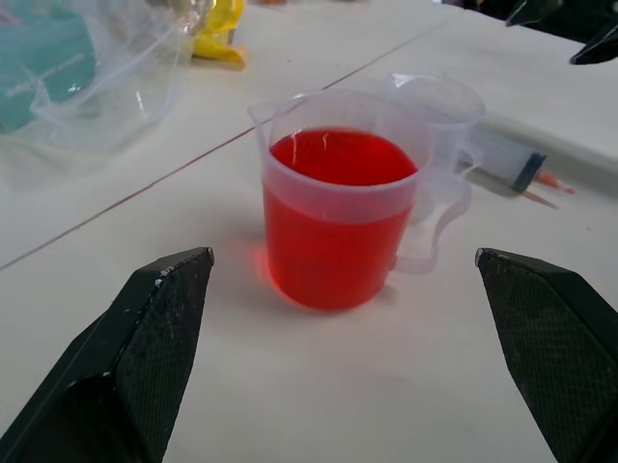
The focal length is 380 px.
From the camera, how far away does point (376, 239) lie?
194 millimetres

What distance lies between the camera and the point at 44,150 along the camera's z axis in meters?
0.326

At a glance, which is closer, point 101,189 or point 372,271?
point 372,271

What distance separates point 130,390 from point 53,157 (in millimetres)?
334

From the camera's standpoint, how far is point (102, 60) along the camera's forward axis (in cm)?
35.3

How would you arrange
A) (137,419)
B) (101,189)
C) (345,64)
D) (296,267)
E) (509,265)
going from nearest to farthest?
(137,419)
(509,265)
(296,267)
(101,189)
(345,64)

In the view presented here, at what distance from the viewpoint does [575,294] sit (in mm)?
69

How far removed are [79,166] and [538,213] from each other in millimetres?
384

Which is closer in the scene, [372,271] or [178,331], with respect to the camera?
[178,331]

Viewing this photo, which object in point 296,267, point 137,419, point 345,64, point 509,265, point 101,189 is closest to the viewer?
point 137,419

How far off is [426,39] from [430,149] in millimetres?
467

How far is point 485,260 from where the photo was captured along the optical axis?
0.098 metres

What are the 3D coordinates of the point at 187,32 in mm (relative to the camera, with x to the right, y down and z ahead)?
(-133, -223, 423)

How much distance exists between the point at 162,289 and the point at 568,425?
7.7 cm

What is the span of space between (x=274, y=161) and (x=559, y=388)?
136 millimetres

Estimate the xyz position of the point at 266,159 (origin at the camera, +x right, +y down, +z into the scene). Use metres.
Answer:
(-0.019, -0.034, 0.180)

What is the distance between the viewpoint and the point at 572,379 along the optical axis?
0.066 metres

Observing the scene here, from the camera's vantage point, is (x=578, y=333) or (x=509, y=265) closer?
(x=578, y=333)

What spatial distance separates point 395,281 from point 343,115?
112mm

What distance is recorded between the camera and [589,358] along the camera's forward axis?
0.202ft

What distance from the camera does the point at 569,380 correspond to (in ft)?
0.217

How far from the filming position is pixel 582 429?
63 millimetres

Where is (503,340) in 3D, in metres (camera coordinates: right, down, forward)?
(0.046, 0.026, 0.090)
